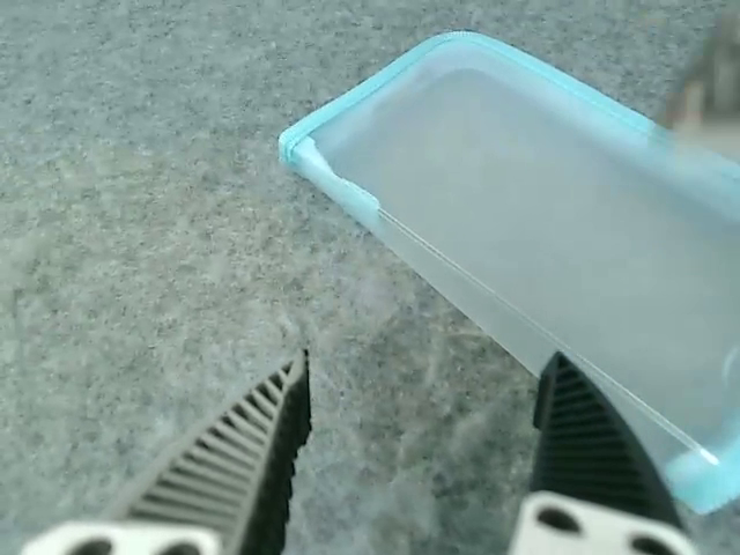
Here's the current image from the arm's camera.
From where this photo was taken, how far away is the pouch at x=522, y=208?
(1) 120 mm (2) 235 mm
2
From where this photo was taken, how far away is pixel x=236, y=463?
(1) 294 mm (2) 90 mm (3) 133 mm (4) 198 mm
2
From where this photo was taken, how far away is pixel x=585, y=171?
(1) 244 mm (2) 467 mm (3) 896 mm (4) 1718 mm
1
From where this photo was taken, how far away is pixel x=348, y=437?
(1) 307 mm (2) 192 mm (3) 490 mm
2
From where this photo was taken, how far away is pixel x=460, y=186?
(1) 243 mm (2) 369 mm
1
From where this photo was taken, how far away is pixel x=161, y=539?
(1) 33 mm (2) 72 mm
2
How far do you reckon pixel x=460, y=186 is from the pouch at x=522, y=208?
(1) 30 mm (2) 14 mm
1
